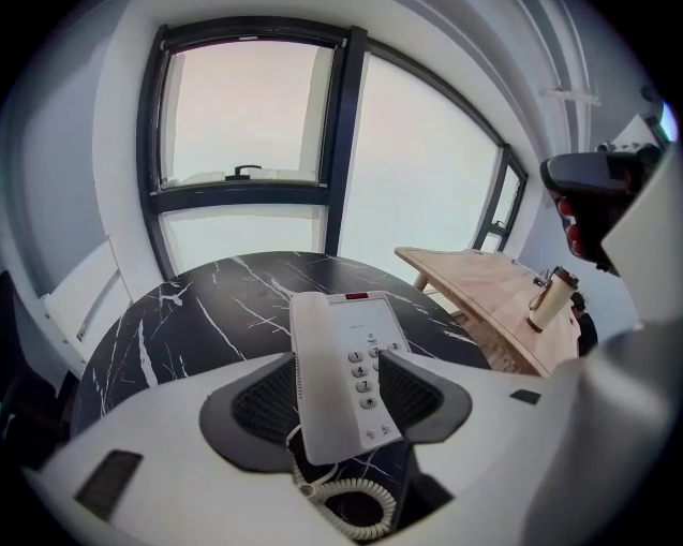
further back: the light wooden table at column 480, row 289 or the round black marble table at column 201, row 306:
The light wooden table
the white telephone at column 357, row 364 z-depth:
7.1 inches
straight-line distance the light wooden table at column 480, row 289 to the round black marble table at column 201, row 306:
30.3 inches
depth diff the surface at column 460, row 246 - the surface at column 352, row 300:
45.2 inches
